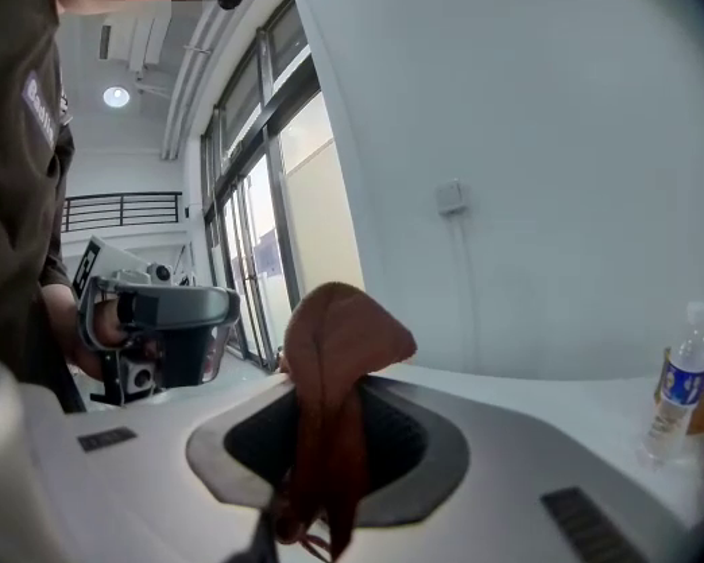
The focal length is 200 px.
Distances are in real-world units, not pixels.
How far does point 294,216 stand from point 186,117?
12.439 ft

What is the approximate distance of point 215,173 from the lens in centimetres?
247.7

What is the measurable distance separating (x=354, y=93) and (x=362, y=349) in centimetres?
100.9

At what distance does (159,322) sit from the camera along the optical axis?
105mm

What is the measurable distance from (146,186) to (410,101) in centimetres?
526.3

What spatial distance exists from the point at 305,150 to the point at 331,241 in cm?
77.0

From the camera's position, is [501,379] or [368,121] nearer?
[501,379]

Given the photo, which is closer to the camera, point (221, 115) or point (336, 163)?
point (336, 163)

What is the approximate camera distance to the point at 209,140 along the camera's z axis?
275.9cm

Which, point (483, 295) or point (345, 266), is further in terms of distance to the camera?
point (345, 266)

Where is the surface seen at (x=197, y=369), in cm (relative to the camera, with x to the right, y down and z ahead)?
(-13.1, 7.9, 13.9)

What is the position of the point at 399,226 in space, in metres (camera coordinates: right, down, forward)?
(0.167, -0.186, 0.683)

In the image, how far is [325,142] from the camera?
47.67 inches

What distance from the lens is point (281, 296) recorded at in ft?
5.73

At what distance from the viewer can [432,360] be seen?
2.227 ft

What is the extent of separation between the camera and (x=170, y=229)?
306.0cm

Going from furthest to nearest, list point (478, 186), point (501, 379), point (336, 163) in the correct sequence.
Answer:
point (336, 163), point (478, 186), point (501, 379)

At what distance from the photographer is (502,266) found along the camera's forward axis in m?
0.51

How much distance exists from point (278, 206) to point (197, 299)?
161.1 cm

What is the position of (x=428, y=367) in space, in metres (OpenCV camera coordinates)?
(0.276, 0.305, 0.690)

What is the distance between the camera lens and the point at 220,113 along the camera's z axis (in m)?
2.35

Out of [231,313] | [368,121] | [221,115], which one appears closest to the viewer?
[231,313]

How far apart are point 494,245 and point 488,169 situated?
0.22 m
